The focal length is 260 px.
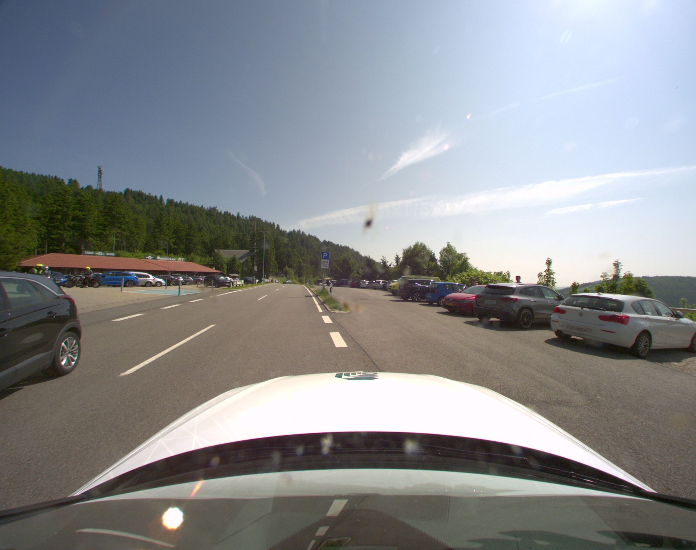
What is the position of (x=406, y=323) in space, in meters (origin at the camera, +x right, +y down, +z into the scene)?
(1.79, 1.67, 8.76)

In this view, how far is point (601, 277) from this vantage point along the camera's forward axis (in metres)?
14.9

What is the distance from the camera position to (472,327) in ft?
28.5

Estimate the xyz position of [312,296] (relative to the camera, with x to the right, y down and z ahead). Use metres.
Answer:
(-2.97, 1.71, 19.16)

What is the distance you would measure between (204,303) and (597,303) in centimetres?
1629

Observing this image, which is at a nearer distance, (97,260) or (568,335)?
(568,335)

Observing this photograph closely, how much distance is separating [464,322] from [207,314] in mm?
9670

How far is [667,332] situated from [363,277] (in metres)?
57.6

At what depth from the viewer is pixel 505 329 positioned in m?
8.52

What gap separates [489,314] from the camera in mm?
9335

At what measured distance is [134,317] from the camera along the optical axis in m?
9.31

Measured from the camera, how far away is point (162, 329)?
24.3 ft

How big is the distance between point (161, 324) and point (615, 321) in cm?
1229

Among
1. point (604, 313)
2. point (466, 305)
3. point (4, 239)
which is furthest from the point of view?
point (4, 239)

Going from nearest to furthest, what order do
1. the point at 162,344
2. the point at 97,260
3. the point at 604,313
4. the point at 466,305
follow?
the point at 162,344 → the point at 604,313 → the point at 466,305 → the point at 97,260

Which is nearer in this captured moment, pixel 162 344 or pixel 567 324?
pixel 162 344

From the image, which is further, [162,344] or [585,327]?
[585,327]

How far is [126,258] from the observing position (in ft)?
239

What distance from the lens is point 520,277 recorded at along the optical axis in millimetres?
11887

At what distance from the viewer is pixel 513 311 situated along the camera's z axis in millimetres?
8756

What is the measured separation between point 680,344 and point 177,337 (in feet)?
42.5

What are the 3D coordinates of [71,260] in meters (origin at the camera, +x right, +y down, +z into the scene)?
(-58.88, -2.57, 54.45)

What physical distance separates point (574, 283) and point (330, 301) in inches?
673
